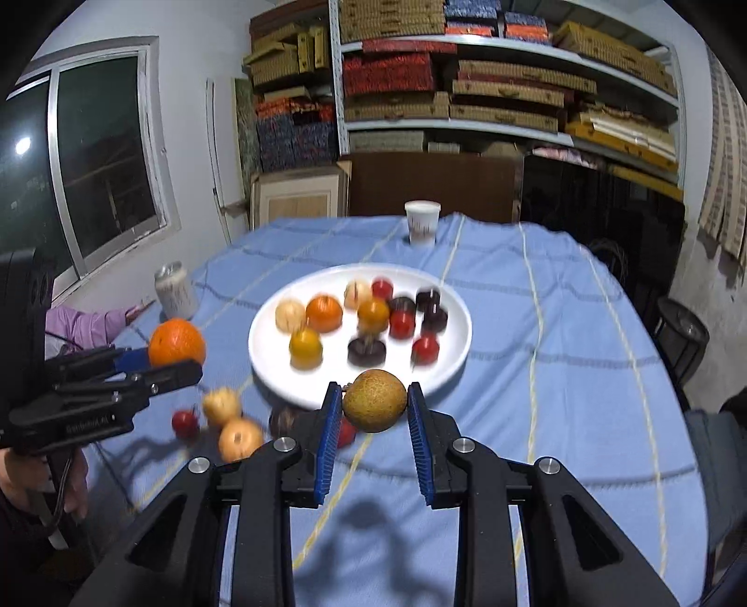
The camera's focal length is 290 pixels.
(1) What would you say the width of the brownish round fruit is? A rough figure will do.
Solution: 1 in or so.
